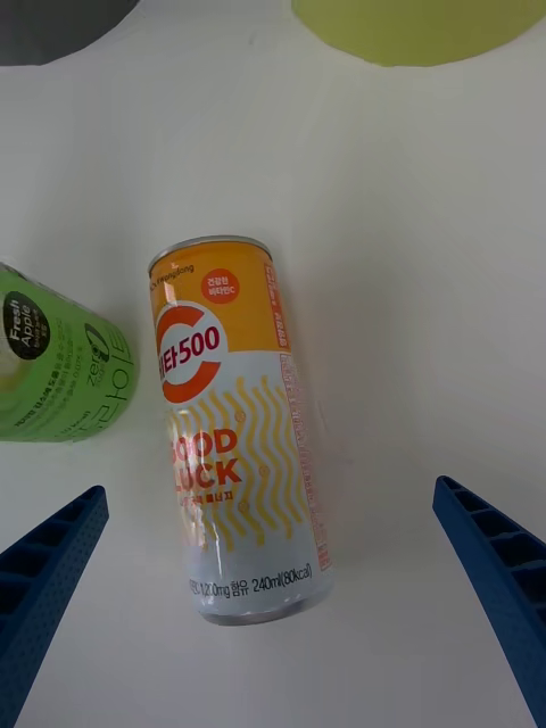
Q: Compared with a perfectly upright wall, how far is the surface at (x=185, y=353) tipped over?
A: 71 deg
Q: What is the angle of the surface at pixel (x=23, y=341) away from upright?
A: 6 deg
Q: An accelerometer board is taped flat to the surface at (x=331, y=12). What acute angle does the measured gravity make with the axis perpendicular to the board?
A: 87 deg
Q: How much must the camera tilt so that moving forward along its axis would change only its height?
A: 14 deg
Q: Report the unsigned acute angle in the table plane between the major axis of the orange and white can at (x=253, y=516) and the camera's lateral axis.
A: 79 deg
